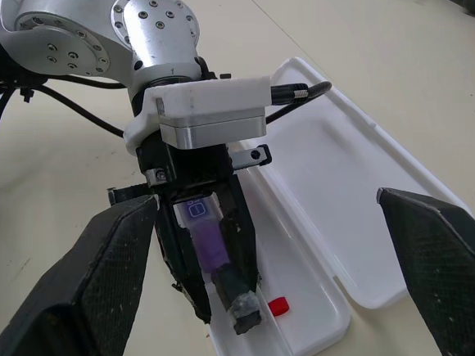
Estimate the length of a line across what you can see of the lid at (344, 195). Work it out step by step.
True size ≈ 9.9 cm
Edges: (302, 242), (394, 141)
Size in the image = √((394 − 302)² + (242 − 141)²) = 137 px
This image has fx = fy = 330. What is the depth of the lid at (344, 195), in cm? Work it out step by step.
Depth = focal length × true size ÷ size in the image = 330 × 9.9 ÷ 137 = 23.8 cm
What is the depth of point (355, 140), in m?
0.232
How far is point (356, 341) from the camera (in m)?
0.207
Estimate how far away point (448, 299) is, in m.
0.069
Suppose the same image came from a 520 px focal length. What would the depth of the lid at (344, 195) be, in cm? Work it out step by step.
Depth = focal length × true size ÷ size in the image = 520 × 9.9 ÷ 137 = 37.6 cm
